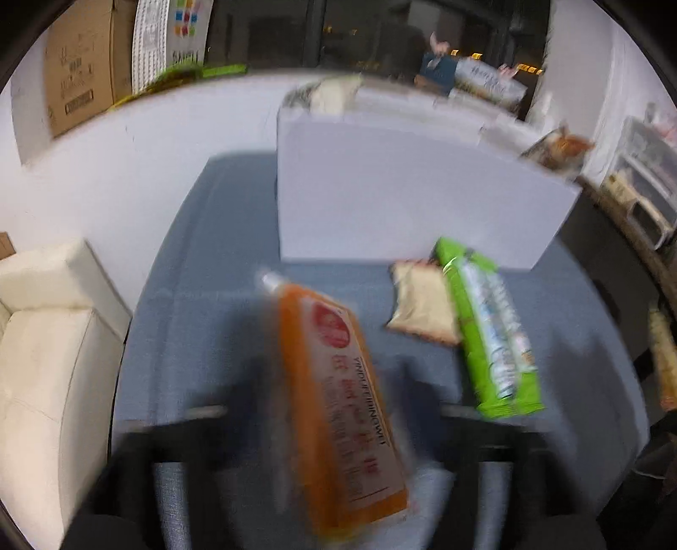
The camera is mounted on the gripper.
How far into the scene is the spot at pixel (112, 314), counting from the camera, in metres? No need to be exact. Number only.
0.53
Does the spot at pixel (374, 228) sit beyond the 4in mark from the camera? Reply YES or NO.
YES
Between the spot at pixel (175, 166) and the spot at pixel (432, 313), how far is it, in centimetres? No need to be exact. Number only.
45
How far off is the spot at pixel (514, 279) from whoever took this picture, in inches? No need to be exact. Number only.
9
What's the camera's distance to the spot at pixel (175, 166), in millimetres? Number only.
351
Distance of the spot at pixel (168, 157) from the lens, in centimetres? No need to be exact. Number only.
33
